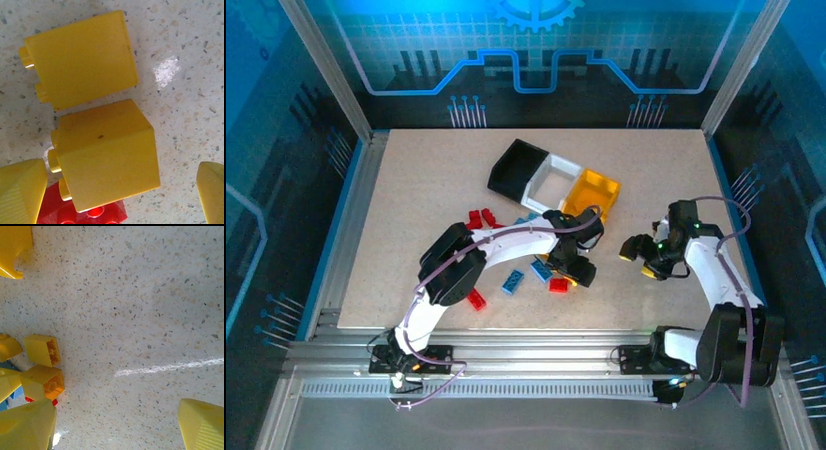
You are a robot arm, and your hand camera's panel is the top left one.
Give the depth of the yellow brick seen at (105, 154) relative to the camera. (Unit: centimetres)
~8.1 centimetres
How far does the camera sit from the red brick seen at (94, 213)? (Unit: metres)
~0.100 metres
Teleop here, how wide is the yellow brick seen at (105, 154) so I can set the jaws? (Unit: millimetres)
~38 millimetres
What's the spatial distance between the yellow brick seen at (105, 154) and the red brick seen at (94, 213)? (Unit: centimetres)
~4.0 centimetres
